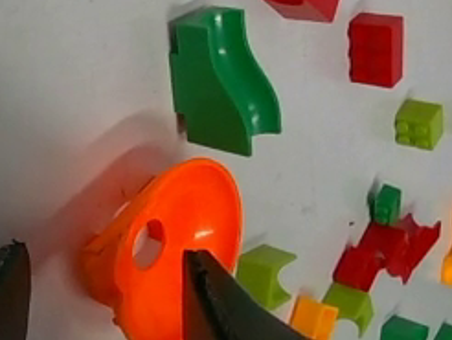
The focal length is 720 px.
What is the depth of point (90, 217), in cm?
16.6
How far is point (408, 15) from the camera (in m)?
0.29
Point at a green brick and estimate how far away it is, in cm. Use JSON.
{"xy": [419, 116], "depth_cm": 30.4}
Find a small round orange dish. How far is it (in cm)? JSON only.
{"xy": [192, 206], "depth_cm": 17.3}
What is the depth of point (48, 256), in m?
0.16
